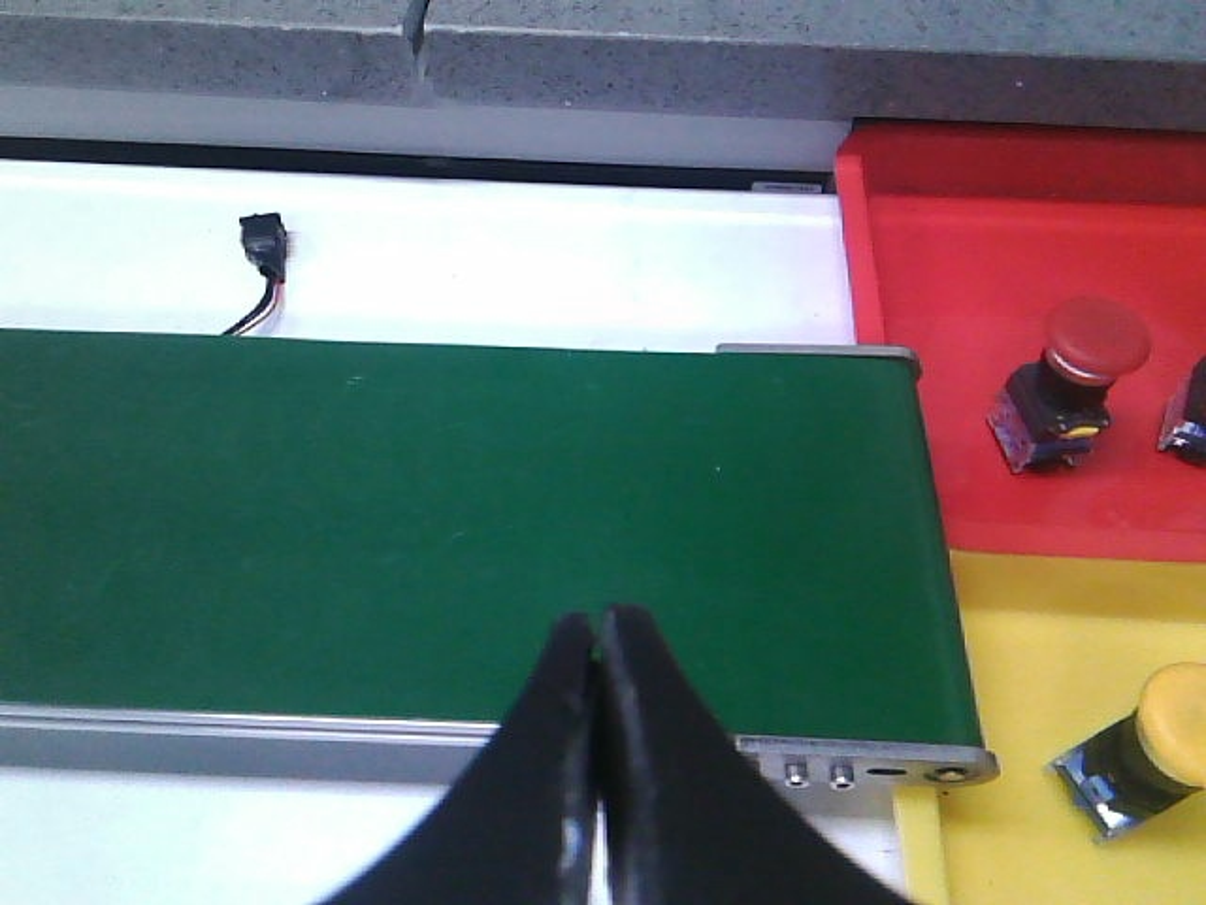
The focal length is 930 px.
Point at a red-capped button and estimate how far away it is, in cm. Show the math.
Position in the image: (1099, 340)
Endpoints: (1098, 298), (1098, 385)
Span in pixels = 385 - 298 = 87 px
Real span ≈ 3.6 cm
Distance from the camera = focal length * real span / span in pixels = 930 * 3.6 / 87 = 38.5 cm
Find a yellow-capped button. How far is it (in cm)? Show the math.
Position in the image: (1171, 717)
Endpoints: (1171, 666), (1171, 777)
Span in pixels = 777 - 666 = 111 px
Real span ≈ 3.2 cm
Distance from the camera = focal length * real span / span in pixels = 930 * 3.2 / 111 = 26.8 cm
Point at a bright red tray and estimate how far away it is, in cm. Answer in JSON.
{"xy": [977, 225], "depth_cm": 49.7}
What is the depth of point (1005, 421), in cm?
40.9
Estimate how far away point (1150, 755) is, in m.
0.277
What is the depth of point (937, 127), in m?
0.473
